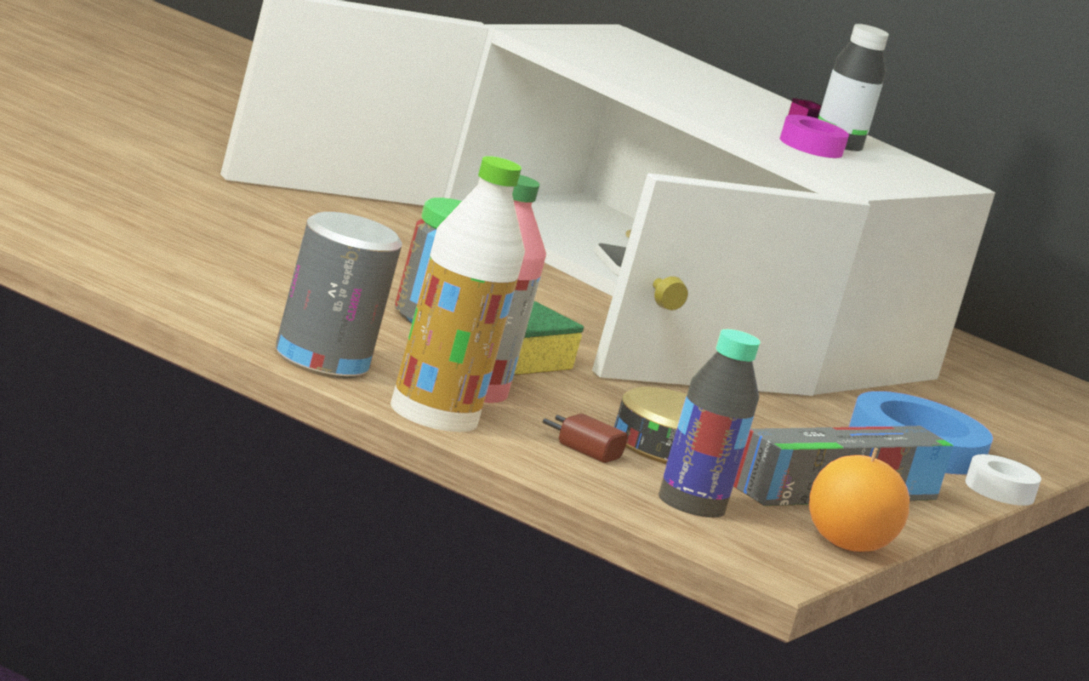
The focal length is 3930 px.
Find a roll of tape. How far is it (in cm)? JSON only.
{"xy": [813, 136], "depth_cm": 331.1}
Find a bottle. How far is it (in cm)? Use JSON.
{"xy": [713, 429], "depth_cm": 287.1}
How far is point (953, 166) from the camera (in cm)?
356.5
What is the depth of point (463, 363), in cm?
290.9
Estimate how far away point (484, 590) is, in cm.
386.8
